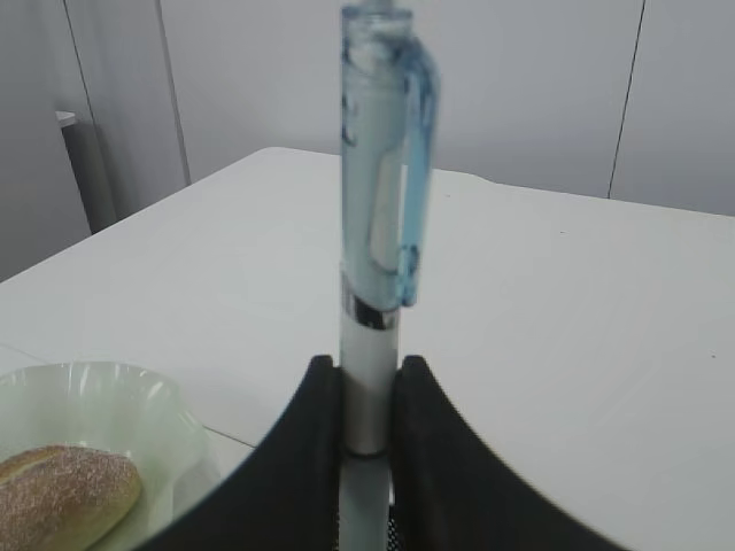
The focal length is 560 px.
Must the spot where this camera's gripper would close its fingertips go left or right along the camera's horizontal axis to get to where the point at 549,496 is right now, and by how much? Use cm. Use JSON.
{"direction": "right", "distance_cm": 12.0}

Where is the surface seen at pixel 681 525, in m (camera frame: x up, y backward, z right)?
(-0.170, -0.353, 0.194)

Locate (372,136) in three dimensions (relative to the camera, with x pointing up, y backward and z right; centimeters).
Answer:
(1.9, -9.1, 0.0)

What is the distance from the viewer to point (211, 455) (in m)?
0.42

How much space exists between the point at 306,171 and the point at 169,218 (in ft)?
0.80

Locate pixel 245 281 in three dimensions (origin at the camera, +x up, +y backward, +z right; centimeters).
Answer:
(-3.2, -63.5, -14.0)

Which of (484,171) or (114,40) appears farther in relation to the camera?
(114,40)

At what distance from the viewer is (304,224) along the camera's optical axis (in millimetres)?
761

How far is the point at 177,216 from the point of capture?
0.80m

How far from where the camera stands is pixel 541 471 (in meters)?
0.39

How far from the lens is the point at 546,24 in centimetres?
80.8

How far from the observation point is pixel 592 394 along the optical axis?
17.99 inches

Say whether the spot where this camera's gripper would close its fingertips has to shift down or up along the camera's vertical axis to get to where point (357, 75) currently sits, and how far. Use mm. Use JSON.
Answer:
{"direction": "up", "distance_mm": 53}

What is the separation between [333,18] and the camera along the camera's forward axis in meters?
0.92

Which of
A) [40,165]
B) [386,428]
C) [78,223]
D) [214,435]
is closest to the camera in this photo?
[386,428]

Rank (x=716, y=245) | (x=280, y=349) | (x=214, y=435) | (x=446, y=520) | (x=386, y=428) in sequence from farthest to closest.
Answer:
(x=716, y=245) → (x=280, y=349) → (x=214, y=435) → (x=386, y=428) → (x=446, y=520)

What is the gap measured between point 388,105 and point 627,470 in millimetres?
390

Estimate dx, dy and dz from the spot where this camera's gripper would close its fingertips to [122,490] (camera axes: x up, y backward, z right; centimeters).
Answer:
(-12.1, -23.0, -15.2)

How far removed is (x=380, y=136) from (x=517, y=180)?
0.89m

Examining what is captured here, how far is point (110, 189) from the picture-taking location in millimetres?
1459

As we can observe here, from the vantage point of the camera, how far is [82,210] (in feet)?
4.22

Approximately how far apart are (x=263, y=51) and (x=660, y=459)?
0.88 metres

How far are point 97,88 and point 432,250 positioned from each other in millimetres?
1004

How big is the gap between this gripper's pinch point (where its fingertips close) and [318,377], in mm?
18

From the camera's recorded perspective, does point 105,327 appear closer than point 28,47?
Yes

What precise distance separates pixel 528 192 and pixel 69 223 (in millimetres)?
1005

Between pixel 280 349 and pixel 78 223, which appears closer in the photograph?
pixel 280 349
